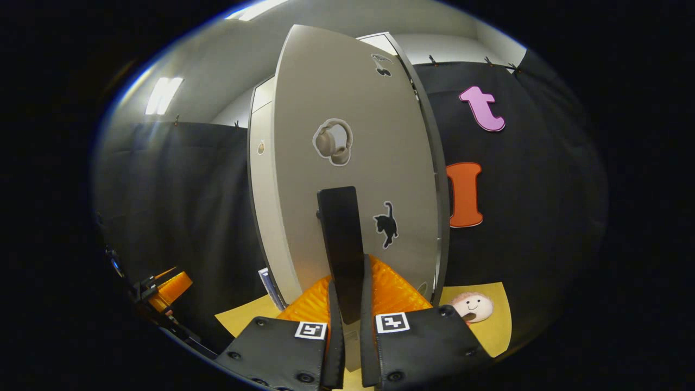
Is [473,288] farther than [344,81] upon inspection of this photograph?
Yes

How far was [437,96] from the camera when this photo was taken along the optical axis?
58.2 cm

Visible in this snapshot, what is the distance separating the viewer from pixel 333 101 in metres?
0.137

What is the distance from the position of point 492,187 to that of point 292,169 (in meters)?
0.780

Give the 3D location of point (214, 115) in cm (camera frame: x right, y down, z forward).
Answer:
(-162.2, -115.3, 140.1)

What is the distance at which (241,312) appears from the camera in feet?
1.426

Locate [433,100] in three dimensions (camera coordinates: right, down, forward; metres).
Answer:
(0.381, -0.507, 0.600)

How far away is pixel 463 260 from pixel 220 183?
1187mm

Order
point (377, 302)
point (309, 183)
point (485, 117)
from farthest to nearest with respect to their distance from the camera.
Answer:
point (485, 117)
point (309, 183)
point (377, 302)

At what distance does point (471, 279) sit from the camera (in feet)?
2.146

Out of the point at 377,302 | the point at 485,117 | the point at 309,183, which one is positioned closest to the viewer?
the point at 377,302

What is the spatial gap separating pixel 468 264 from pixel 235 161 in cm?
121.9

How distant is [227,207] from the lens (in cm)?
61.0

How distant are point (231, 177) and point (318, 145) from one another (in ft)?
2.242

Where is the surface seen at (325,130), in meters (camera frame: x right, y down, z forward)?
(-0.019, -0.066, 0.134)

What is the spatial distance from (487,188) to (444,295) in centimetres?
56.4

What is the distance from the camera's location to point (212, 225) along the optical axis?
0.562 metres

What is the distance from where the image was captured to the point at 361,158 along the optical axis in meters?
0.152

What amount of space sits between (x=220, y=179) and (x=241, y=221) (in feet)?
0.752

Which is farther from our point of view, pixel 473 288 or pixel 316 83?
pixel 473 288

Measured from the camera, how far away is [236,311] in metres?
0.432

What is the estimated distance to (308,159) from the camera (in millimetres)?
125

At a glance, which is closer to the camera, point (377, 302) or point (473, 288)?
point (377, 302)
